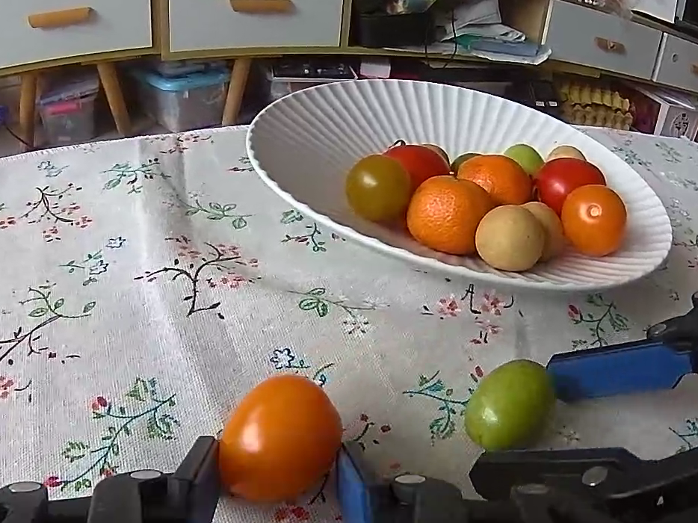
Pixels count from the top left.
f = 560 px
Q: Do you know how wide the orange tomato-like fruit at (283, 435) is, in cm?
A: 2.9 centimetres.
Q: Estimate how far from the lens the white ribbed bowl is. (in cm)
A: 27.1 centimetres.
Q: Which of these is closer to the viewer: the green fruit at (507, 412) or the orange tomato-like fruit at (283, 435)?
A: The orange tomato-like fruit.
